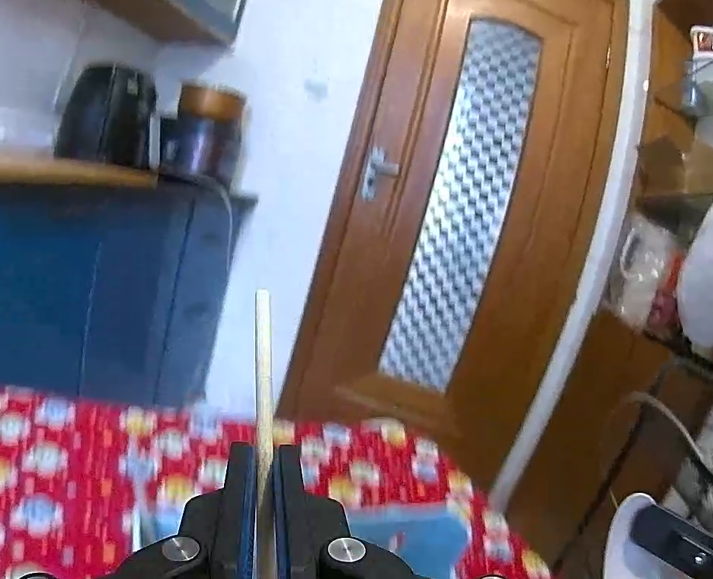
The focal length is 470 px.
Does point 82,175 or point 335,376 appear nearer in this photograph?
point 82,175

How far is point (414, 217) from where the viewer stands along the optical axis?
5.002 ft

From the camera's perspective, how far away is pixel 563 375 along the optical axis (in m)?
1.44

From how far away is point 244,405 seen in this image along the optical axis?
169.6 cm

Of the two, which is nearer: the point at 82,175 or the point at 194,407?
the point at 82,175

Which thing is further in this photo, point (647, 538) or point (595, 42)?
point (595, 42)

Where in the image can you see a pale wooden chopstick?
(263,360)

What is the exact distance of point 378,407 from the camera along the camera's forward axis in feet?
5.32

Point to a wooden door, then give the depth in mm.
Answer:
(469, 193), 1499 mm

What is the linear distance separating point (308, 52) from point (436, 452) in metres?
1.39

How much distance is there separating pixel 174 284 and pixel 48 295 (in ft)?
1.68

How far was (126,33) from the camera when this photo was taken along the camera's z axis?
51.14 inches

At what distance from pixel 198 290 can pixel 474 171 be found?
963mm

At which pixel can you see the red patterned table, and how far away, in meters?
[13, 497], 0.257 meters

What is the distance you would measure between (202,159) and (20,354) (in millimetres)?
857

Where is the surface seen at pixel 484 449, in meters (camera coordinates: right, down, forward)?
(0.480, 0.559, 1.589)

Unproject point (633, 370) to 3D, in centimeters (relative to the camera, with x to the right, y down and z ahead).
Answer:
(71.5, 18.1, 103.7)

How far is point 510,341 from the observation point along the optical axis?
1.53 metres

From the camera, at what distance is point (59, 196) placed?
0.68 m

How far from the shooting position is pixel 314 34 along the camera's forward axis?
1472mm
